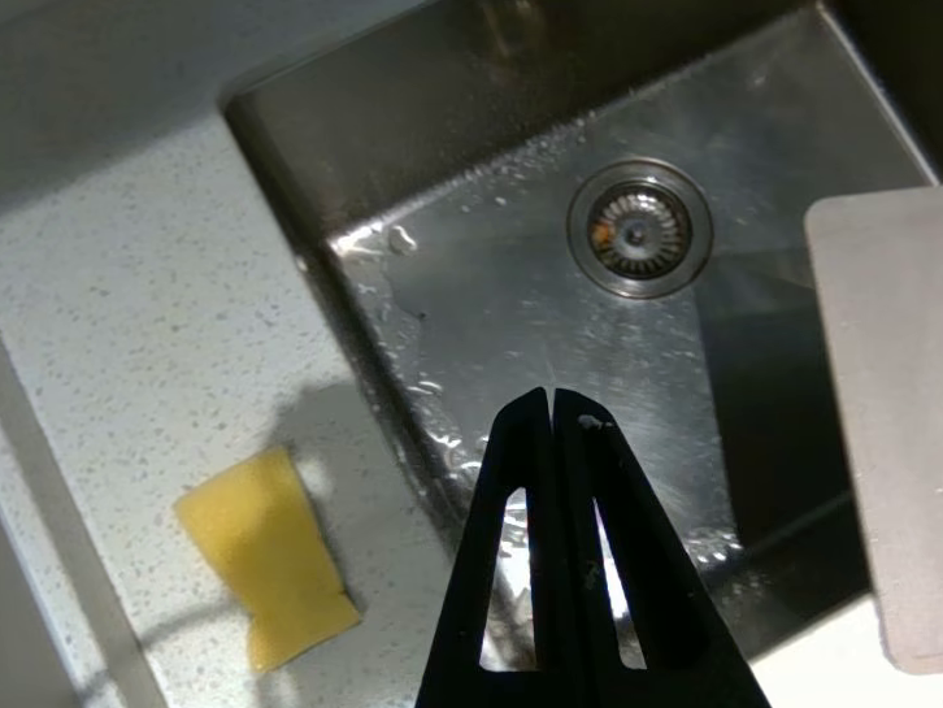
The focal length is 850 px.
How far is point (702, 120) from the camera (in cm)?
68.5
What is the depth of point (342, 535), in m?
0.42
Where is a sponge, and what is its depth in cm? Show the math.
Position in the image: (243, 513)
Edges: (225, 470), (312, 646)
Size in pixels = √((312 − 225)² + (646 − 470)²) = 196 px
Physical size ≈ 9.5 cm
Depth = focal length × physical size / size in pixels = 850 × 9.5 / 196 = 41.2 cm
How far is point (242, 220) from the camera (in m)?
0.45
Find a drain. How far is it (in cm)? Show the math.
Position in the image: (642, 230)
Edges: (568, 229), (711, 229)
Size in pixels = 711 − 568 = 143 px
Physical size ≈ 11.9 cm
Depth = focal length × physical size / size in pixels = 850 × 11.9 / 143 = 70.7 cm
